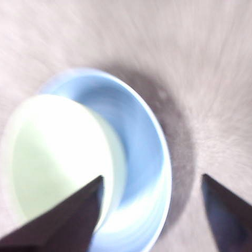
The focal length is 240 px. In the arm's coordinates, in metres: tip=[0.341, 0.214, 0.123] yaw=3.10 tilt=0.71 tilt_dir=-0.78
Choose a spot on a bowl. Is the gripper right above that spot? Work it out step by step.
Bowl: at (53, 158)
Where the gripper would land: (210, 168)
Gap right in the picture ≈ -0.168 m
Gap up in the picture ≈ 0.003 m
Picture right, in the arm's axes = (cos(yaw), sin(yaw)) = (cos(3.10), sin(3.10)) = (-0.999, 0.042)
Picture up, in the arm's axes = (-sin(yaw), cos(yaw)) = (-0.042, -0.999)
Move = gap right · picture right + gap up · picture up = -0.168 · (-0.999, 0.042) + 0.003 · (-0.042, -0.999) = (0.168, -0.010) m
New position = tip + move = (0.341, 0.214) + (0.168, -0.010) = (0.509, 0.204) m
Distance to move = √(0.168² + (-0.010)²) = 0.168 m
Lined up (within 0.02 m)? 0.168 ≥ 0.02, so no
